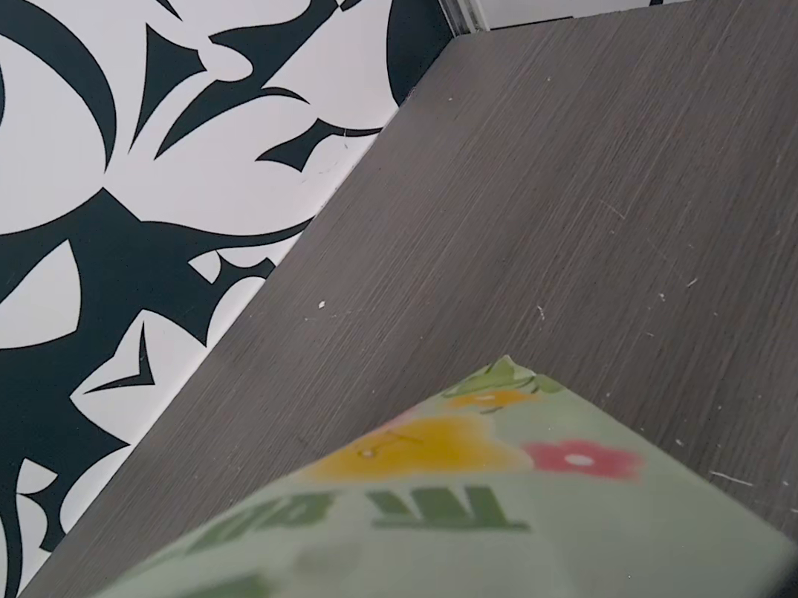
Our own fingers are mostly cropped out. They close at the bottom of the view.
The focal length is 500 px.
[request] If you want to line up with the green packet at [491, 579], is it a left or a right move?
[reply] Right.
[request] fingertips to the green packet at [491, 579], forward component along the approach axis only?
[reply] 0.8 in.
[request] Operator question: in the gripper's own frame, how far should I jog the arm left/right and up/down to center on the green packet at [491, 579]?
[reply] Right 1.4 in / down 1.4 in.
